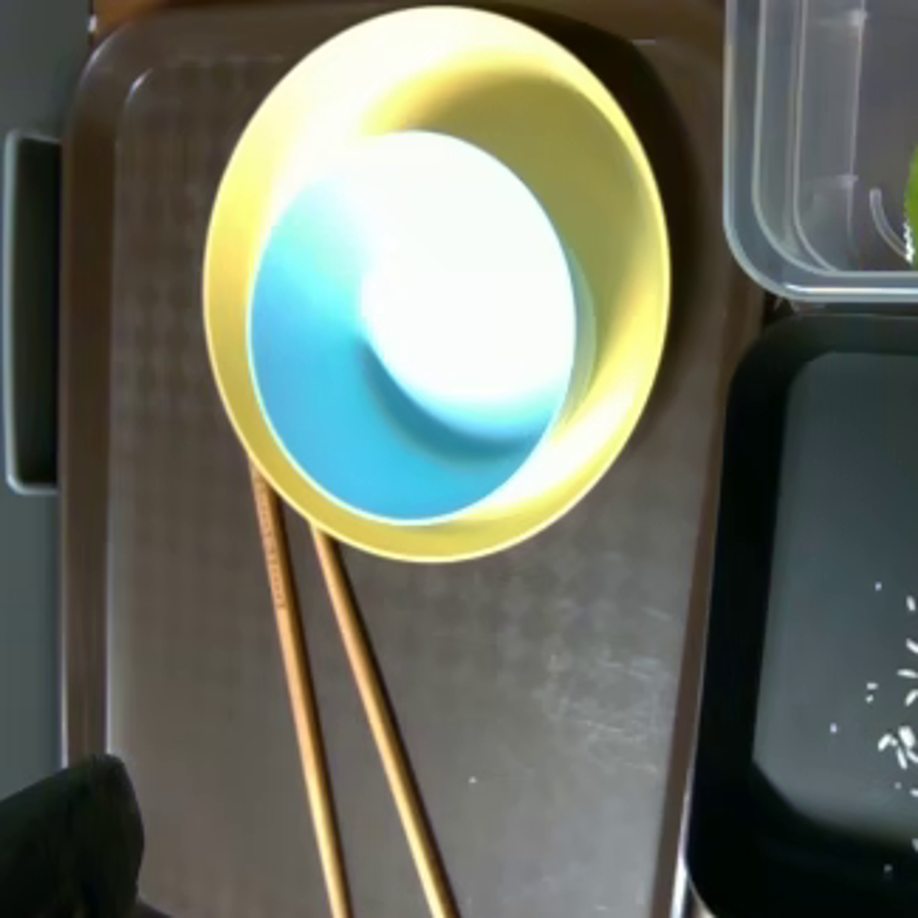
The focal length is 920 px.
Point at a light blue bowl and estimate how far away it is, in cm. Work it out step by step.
Location: (413, 329)
Edge pixels: (288, 454), (538, 204)
Span in pixels = √((538 - 288)² + (454 - 204)²) = 354 px
Real span ≈ 11.9 cm
Depth = focal length · real span / span in pixels = 920 · 11.9 / 354 = 30.9 cm
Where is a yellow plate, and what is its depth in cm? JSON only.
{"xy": [453, 72], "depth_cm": 31.0}
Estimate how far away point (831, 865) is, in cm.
30.1
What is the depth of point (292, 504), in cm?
36.9
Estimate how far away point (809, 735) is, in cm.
29.9
